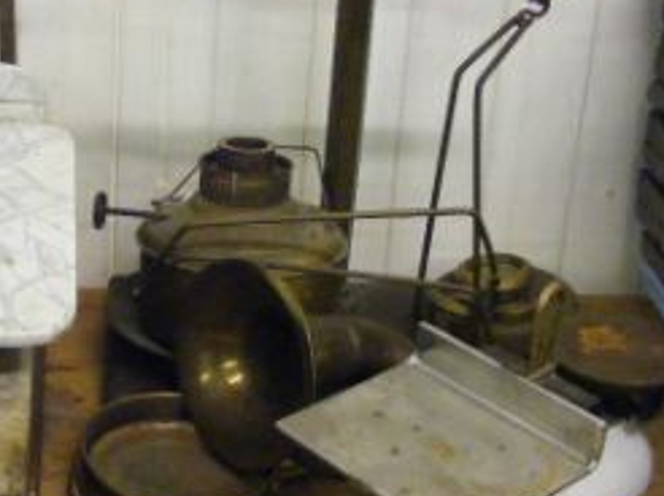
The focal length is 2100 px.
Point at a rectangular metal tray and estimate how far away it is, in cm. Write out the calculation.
Pixel: (452, 440)
Edge pixels: (282, 421), (597, 456)
Apparent size = √((597 - 282)² + (456 - 421)²) = 317 px
True size ≈ 22.9 cm
Distance = focal length × true size / apparent size = 2100 × 22.9 / 317 = 151.7 cm
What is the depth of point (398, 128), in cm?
190.6
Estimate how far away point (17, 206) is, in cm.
150.4
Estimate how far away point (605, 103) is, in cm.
189.7
